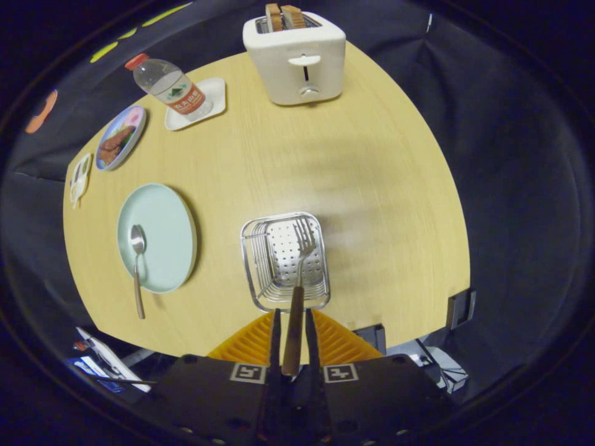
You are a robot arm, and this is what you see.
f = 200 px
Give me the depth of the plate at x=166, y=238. The plate at x=166, y=238 sits about 281mm away.
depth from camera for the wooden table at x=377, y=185 Somewhere near 268mm.
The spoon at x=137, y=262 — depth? I'd say 278mm.
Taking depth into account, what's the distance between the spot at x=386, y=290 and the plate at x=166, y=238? Approximately 363mm.
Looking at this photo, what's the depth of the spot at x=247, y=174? Around 280mm.
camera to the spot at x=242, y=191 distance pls It's roughly 279mm from the lens.
